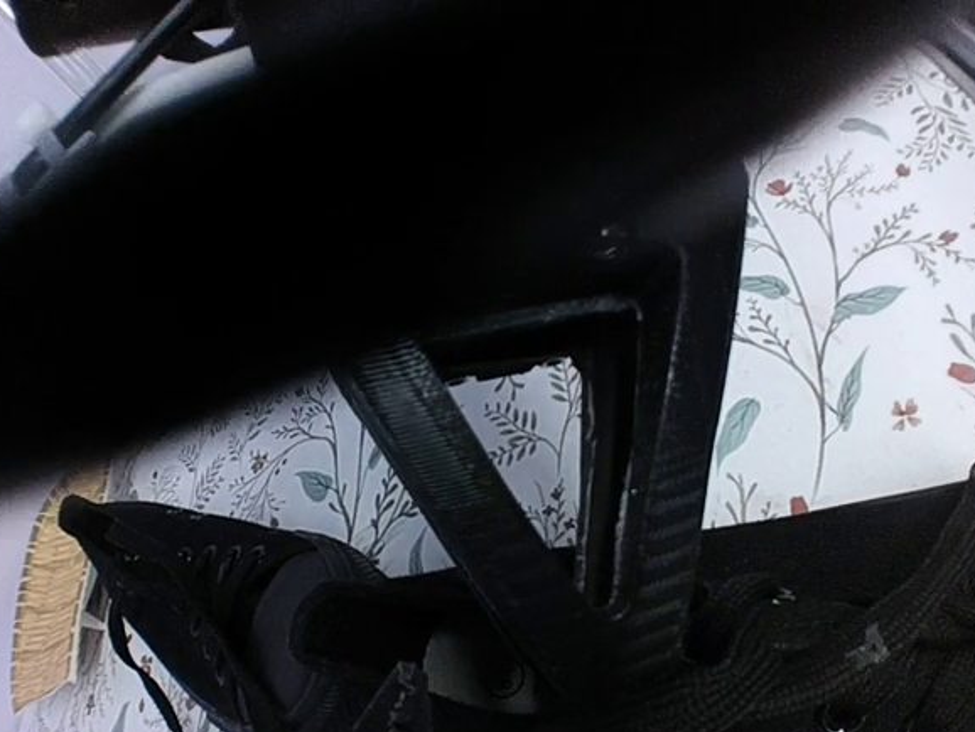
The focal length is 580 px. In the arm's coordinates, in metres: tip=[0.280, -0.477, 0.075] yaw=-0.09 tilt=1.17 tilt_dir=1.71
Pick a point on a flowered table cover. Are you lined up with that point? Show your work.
Flowered table cover: pixel (894, 349)
Where the gripper would land if lowered straight down: (630, 716)
Error right in the picture ≈ 0.105 m
Error up in the picture ≈ 0.092 m
Picture right, in the arm's axes = (cos(yaw), sin(yaw)) = (cos(-0.09), sin(-0.09)) = (0.996, -0.090)
Picture up, in the arm's axes = (-sin(yaw), cos(yaw)) = (0.090, 0.996)
Move = error right × picture right + error up × picture up = 0.105 × (0.996, -0.090) + 0.092 × (0.090, 0.996) = (0.113, 0.082) m
Target = tip + move = (0.280, -0.477) + (0.113, 0.082) = (0.393, -0.395) m
Distance to move = √(0.113² + 0.082²) = 0.140 m
Lined up (within 0.02 m)? 0.140 ≥ 0.02, so no
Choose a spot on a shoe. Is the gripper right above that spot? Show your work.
Shoe: pixel (208, 586)
Where the gripper would land if lowered straight down: (630, 716)
Error right in the picture ≈ -0.142 m
Error up in the picture ≈ 0.043 m
Picture right, in the arm's axes = (cos(yaw), sin(yaw)) = (cos(-0.09), sin(-0.09)) = (0.996, -0.090)
Picture up, in the arm's axes = (-sin(yaw), cos(yaw)) = (0.090, 0.996)
Move = error right × picture right + error up × picture up = -0.142 × (0.996, -0.090) + 0.043 × (0.090, 0.996) = (-0.138, 0.056) m
Target = tip + move = (0.280, -0.477) + (-0.138, 0.056) = (0.142, -0.421) m
Distance to move = √((-0.138)² + 0.056²) = 0.149 m
Lined up (within 0.02 m)? 0.149 ≥ 0.02, so no
